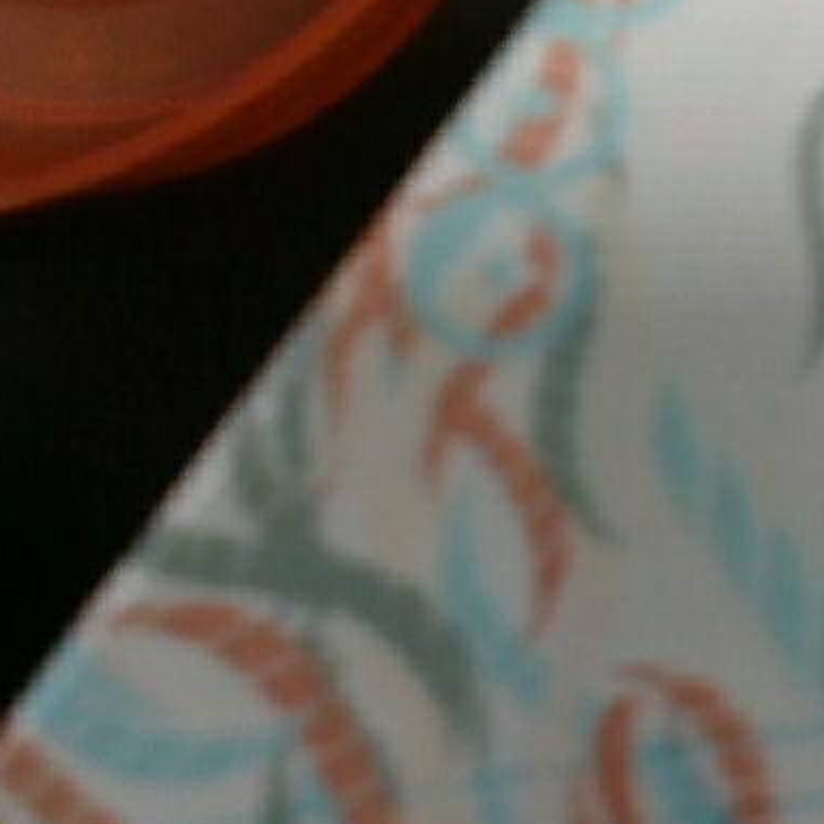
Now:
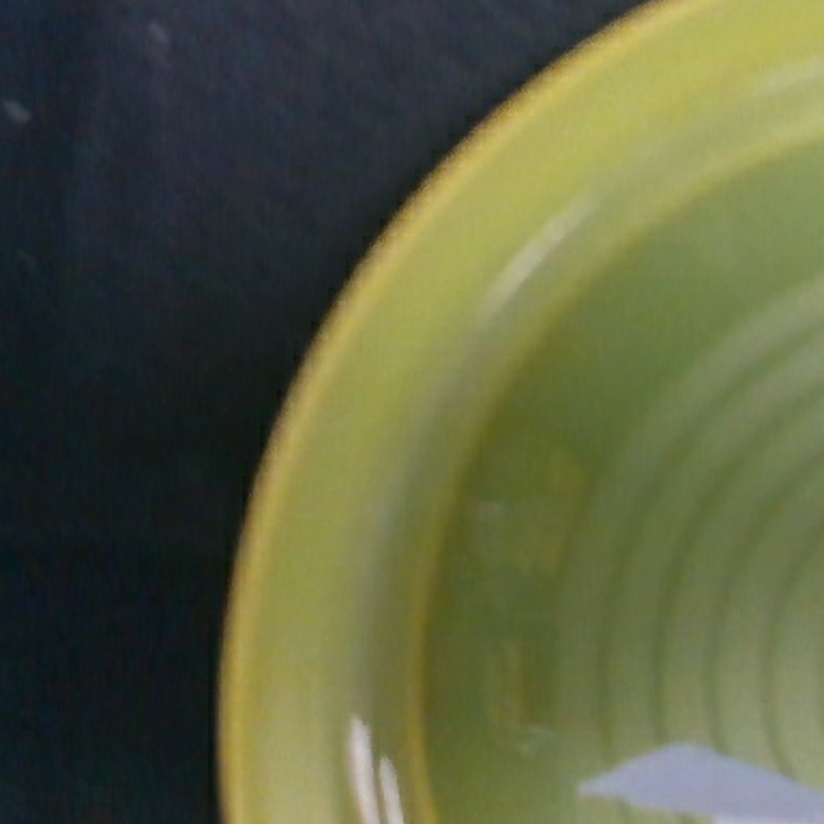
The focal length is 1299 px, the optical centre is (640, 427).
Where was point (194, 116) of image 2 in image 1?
out of view
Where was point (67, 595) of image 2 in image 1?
out of view
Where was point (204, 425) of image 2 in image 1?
out of view
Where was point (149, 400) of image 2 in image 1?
out of view
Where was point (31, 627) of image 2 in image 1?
out of view
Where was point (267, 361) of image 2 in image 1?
out of view
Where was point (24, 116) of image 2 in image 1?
out of view
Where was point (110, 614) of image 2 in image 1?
out of view
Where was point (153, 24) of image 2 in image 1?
out of view
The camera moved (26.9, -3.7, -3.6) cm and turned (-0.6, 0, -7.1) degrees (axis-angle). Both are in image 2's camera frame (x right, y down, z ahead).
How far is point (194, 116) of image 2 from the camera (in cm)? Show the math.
Match in image 1: out of view, so can't triangulate
Estimated depth ≈ 17.6 cm
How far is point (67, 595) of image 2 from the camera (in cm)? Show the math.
Match in image 1: out of view, so can't triangulate
Estimated depth ≈ 17.6 cm
